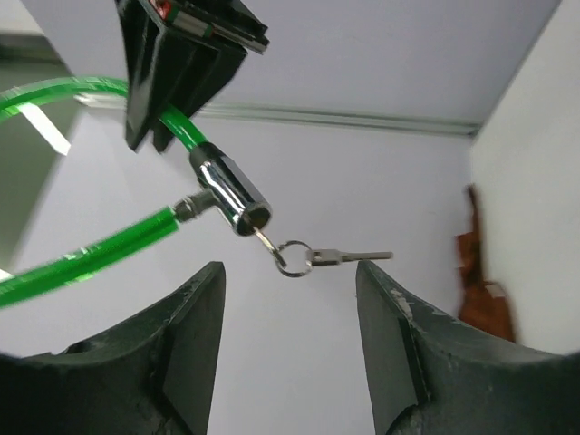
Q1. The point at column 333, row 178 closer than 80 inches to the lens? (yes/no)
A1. yes

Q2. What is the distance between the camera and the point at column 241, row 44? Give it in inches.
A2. 9.3

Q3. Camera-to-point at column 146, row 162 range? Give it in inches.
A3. 35.7

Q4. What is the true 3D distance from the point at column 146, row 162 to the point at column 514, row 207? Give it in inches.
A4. 29.8

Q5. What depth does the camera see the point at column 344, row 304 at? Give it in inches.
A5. 29.3

